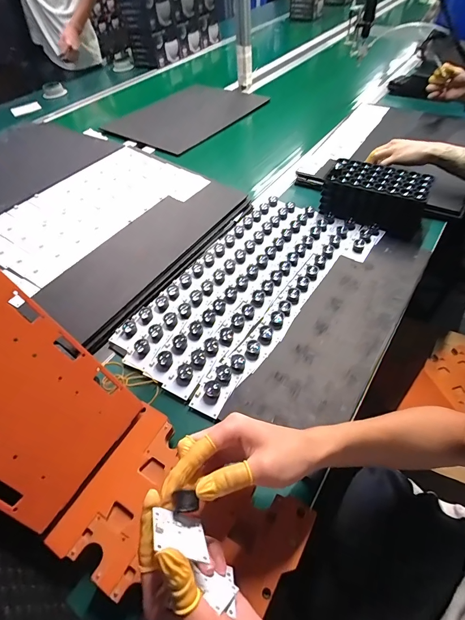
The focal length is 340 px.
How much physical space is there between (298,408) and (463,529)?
28.9 cm

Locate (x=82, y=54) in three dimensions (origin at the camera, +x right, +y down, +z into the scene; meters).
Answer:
(-0.640, -1.093, 1.444)

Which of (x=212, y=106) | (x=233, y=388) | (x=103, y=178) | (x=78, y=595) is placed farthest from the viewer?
(x=212, y=106)

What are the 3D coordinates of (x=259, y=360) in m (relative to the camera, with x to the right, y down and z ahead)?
(0.040, 0.075, 0.501)

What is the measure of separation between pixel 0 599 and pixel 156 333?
0.33 m

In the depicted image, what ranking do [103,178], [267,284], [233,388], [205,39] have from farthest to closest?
[205,39], [103,178], [267,284], [233,388]

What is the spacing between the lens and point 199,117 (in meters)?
1.36

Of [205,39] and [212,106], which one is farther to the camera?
[205,39]

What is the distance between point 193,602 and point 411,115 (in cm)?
106.5

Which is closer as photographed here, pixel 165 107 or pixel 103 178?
pixel 103 178

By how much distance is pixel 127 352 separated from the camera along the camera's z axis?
0.52m

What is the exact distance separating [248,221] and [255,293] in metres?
0.20

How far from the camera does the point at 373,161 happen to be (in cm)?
69.8

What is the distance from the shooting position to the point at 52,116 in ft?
3.96

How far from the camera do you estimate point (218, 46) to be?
63.72 inches

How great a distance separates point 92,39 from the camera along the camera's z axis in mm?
1427

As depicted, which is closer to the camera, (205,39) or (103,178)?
(103,178)

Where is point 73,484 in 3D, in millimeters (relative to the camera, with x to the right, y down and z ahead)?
(-173, 189, 366)

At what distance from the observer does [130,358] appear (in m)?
0.52

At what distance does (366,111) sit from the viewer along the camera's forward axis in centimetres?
97.0

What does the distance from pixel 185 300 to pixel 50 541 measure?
0.36 m

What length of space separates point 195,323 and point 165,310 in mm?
68

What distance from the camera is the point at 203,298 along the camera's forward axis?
22.88 inches
